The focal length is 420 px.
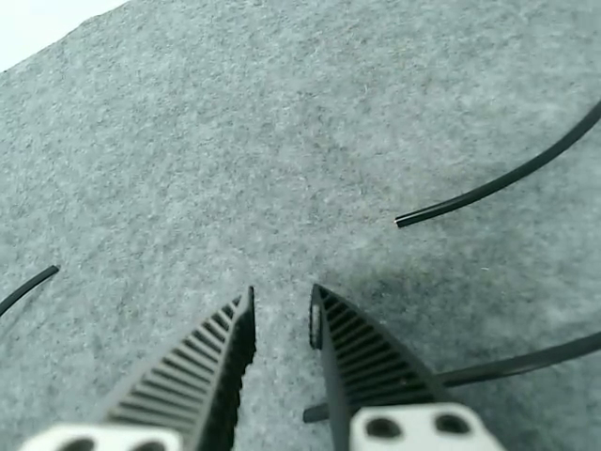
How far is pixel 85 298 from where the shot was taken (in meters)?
0.205

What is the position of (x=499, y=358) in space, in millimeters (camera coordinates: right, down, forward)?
(67, 44, 142)

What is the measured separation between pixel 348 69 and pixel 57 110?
0.623 ft

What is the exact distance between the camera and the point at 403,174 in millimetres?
180

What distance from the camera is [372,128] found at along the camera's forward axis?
0.194 m

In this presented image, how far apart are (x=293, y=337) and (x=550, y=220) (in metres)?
0.105

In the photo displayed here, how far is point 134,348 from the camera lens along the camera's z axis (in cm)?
18.7

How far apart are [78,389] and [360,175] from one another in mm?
156

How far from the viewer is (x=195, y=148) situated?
0.223 meters

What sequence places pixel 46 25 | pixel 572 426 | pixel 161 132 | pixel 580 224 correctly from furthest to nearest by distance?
pixel 46 25 → pixel 161 132 → pixel 580 224 → pixel 572 426

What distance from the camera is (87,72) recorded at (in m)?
0.279

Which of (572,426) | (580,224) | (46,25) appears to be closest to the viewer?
(572,426)

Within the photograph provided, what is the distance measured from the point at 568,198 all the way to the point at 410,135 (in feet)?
0.215

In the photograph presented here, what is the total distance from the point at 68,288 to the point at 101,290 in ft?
0.069

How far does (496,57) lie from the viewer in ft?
0.621

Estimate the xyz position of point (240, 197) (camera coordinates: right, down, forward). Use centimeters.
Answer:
(-2.7, -1.4, 20.1)

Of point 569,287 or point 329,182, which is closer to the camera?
point 569,287

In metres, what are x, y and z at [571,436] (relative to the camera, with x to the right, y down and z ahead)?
(0.083, 0.063, 0.128)

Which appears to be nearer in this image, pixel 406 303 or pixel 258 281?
pixel 406 303

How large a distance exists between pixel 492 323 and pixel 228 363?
9.7 cm

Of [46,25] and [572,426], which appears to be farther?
[46,25]

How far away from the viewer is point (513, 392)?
13.7 centimetres

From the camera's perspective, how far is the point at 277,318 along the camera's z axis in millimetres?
172
